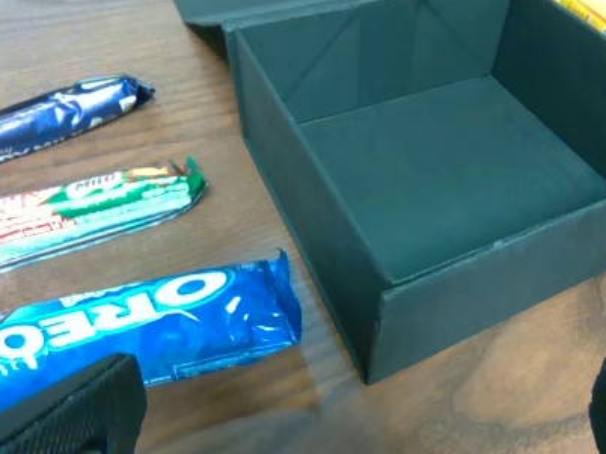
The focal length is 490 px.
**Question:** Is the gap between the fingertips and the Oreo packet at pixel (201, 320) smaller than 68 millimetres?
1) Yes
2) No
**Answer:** 2

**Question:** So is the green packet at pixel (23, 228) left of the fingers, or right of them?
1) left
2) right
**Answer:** 1

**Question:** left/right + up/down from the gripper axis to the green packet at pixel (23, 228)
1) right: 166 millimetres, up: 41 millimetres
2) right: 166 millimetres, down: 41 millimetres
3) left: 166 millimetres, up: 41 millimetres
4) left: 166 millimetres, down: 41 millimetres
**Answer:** 4

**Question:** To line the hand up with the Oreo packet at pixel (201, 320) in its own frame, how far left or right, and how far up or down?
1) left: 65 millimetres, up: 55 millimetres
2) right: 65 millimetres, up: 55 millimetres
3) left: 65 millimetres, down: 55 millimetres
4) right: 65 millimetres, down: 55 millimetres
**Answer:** 3

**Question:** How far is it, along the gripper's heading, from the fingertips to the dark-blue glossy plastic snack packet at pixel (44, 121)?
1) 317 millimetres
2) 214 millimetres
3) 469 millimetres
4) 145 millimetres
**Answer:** 2

